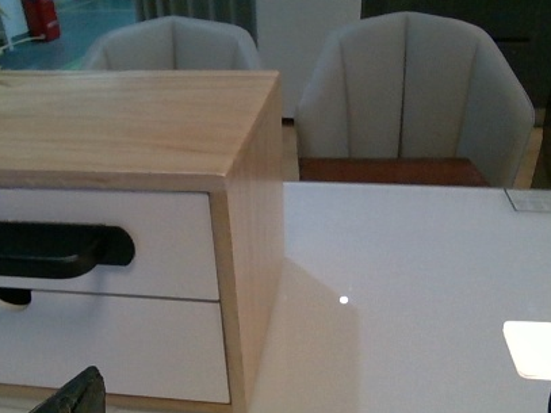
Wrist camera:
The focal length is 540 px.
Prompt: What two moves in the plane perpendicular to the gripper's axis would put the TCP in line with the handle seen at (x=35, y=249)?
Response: 16.2cm left, 8.8cm down

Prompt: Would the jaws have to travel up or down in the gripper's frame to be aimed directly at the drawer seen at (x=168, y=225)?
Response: Down

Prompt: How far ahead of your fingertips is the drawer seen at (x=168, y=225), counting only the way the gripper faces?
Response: Around 23.2cm

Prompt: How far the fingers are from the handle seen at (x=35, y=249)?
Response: Around 28.6cm

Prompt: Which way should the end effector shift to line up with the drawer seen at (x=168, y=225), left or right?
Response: Left

